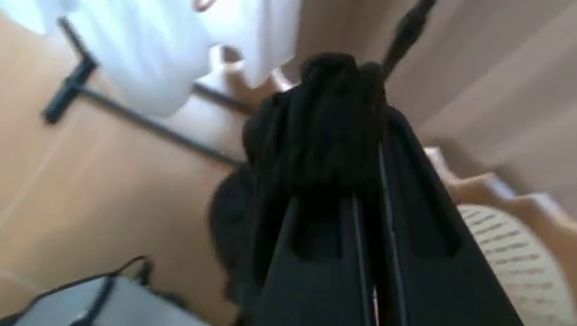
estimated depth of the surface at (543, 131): 0.97 metres
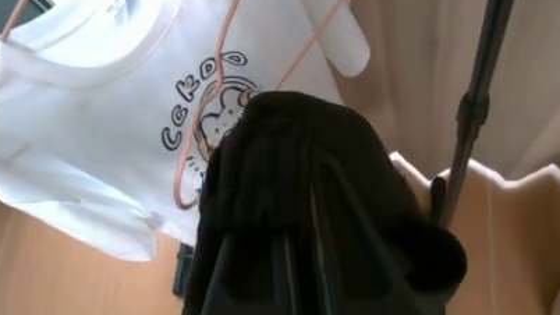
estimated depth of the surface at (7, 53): 0.39 metres
